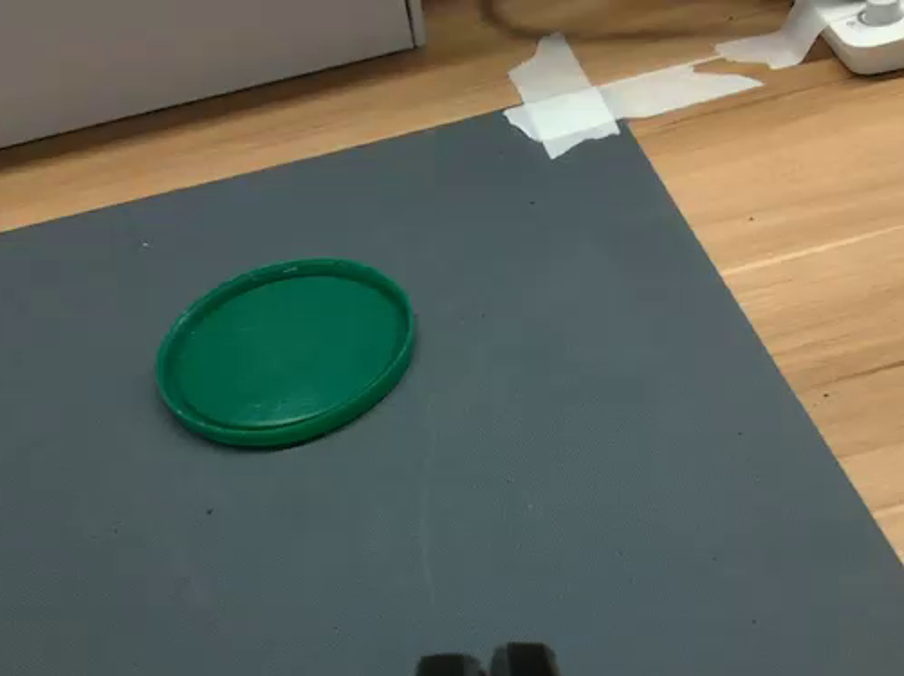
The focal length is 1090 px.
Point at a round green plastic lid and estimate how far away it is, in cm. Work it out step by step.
Location: (276, 359)
Edge pixels: (161, 394), (411, 311)
Size in pixels = √((411 - 161)² + (394 - 311)²) = 263 px
Actual size ≈ 8.6 cm
Depth = focal length · actual size / size in pixels = 1090 · 8.6 / 263 = 35.6 cm
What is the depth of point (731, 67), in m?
0.45
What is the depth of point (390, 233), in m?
0.41
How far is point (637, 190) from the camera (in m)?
0.40
